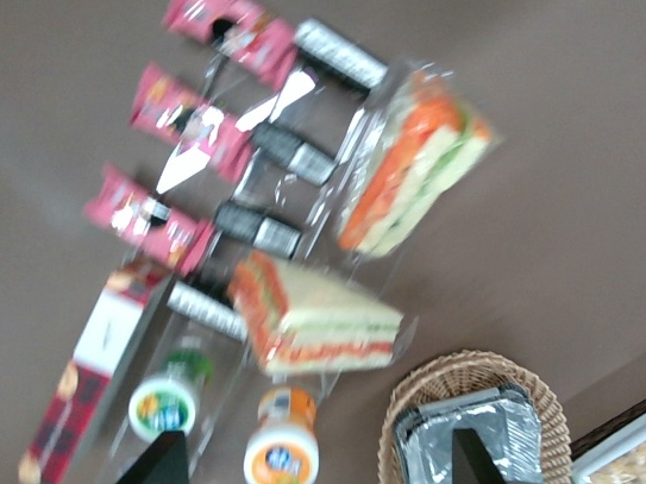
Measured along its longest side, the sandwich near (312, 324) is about 14.0 cm.
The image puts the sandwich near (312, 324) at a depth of 29.7 cm.
